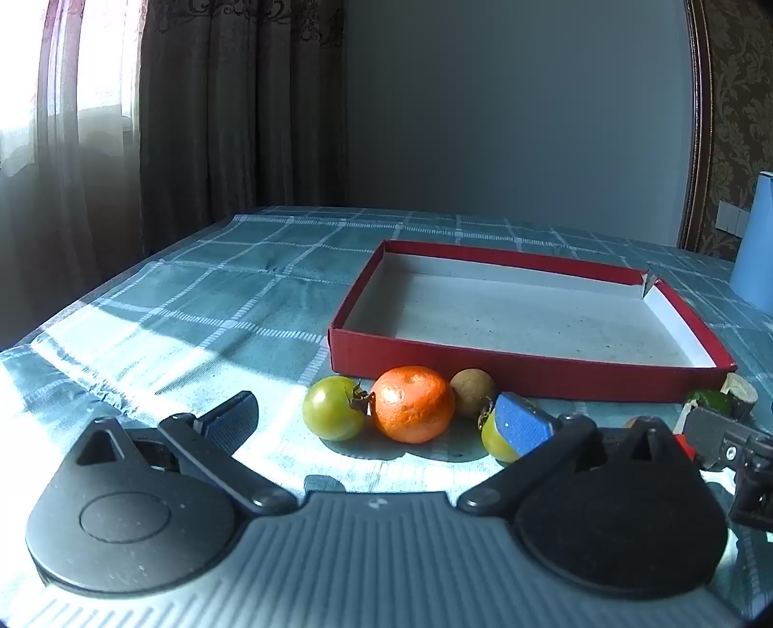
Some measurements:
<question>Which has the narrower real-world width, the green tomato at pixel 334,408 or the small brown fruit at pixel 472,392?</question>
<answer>small brown fruit</answer>
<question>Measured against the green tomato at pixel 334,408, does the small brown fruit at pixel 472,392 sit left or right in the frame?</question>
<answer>right</answer>
